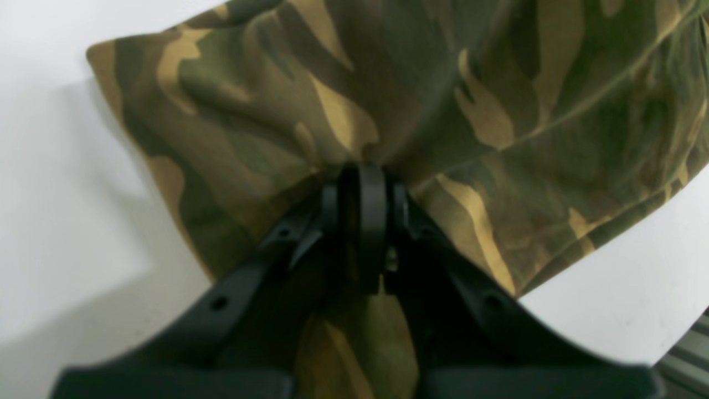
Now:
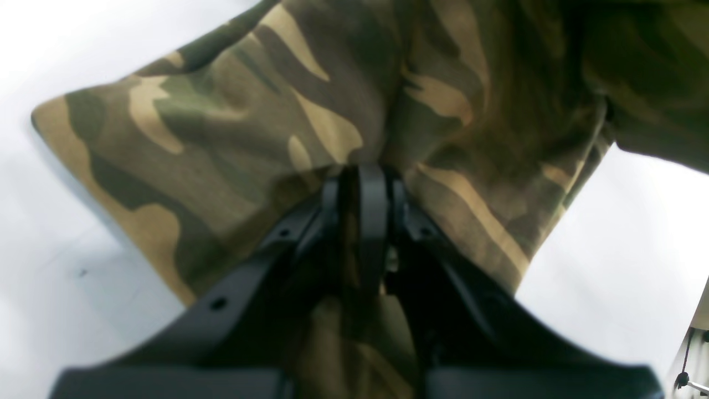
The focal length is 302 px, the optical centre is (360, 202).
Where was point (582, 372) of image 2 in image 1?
on the gripper
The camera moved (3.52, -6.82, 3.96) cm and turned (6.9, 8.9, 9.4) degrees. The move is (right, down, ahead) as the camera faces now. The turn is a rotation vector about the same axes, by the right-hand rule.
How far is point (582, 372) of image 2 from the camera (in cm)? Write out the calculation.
Match in image 1: it moves with the camera, so can't triangulate
Depth ≈ 4.2 cm
